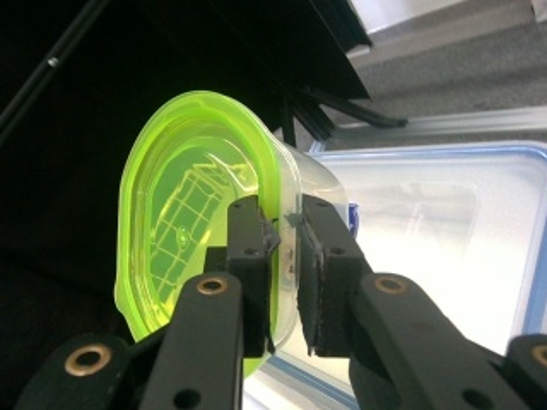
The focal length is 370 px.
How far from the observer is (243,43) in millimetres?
1252

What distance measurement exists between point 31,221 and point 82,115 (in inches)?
13.75

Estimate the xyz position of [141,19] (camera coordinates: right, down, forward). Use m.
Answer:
(-0.422, -0.591, 1.148)

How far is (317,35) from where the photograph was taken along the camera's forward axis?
1.177 meters

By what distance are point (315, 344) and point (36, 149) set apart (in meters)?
1.168

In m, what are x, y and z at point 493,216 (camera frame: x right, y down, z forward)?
(0.085, 0.004, 0.151)

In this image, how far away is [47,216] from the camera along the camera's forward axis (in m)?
1.055

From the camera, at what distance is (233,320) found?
0.217 feet

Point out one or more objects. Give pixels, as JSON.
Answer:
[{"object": "green bowl", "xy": [200, 222]}]

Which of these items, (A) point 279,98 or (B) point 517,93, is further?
(A) point 279,98

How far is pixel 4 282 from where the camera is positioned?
39.63 inches

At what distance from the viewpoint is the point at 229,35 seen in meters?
1.275

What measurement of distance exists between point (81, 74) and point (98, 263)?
59.6 centimetres

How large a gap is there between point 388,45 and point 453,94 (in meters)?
0.494

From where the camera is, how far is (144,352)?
0.065 meters

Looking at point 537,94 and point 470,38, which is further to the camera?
point 470,38

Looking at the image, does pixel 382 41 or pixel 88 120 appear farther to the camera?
pixel 382 41

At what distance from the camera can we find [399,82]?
1529 millimetres
